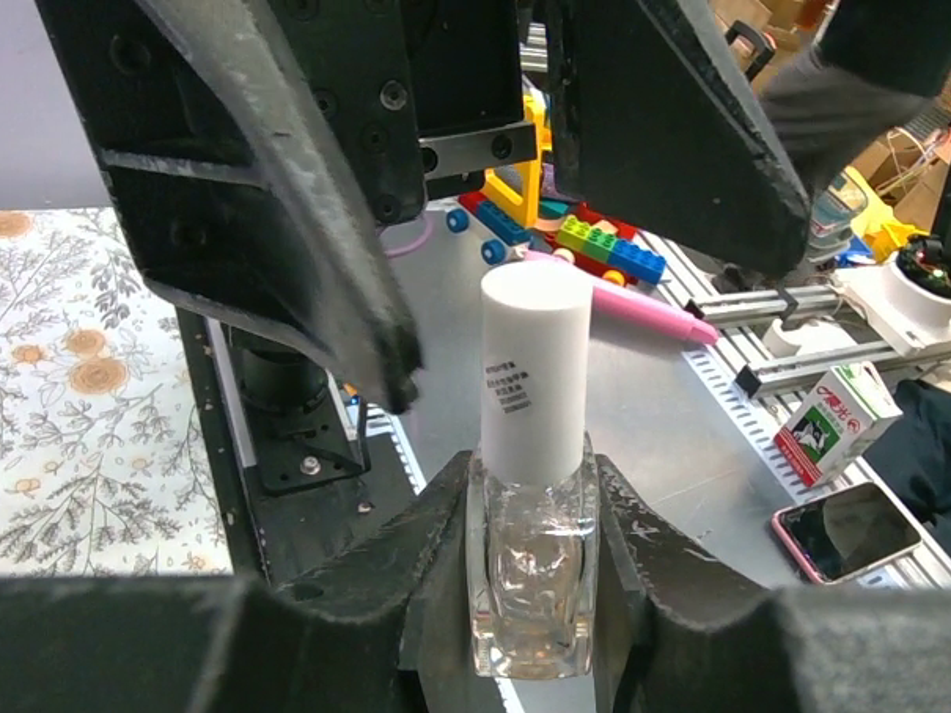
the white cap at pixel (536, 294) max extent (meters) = 0.033
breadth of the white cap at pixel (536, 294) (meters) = 0.015
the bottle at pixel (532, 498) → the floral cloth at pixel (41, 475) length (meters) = 0.504
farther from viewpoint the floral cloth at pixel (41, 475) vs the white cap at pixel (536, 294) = floral cloth
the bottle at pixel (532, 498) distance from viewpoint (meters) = 0.105
